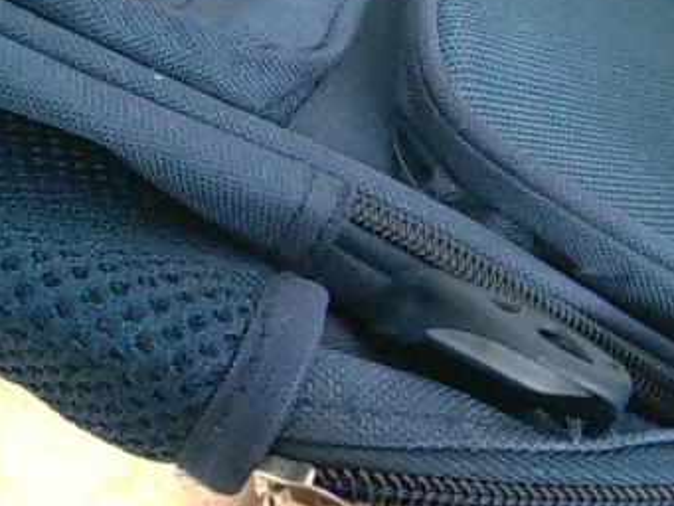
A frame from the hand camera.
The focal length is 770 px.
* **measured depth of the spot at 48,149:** 0.116 m
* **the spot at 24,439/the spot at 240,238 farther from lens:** the spot at 24,439
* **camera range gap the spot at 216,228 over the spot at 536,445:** 0.029 m
